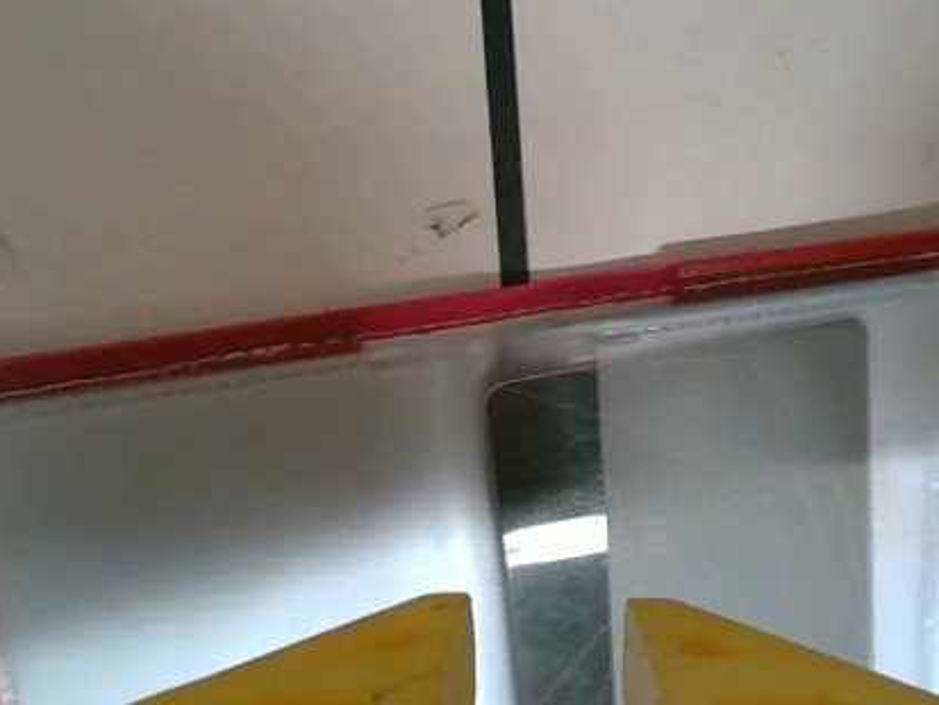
<question>Looking at the image, are the gripper's fingertips to the left or to the right of the open card holder @ (835, 253)?</question>
<answer>Left</answer>
<question>What camera-frame translation would place the credit card @ (544, 467) exactly where the open card holder @ (835, 253) is (left/right, up/down, forward/back)?</question>
<answer>Right 4.2 centimeters, up 2.9 centimeters and forward 1.2 centimeters</answer>
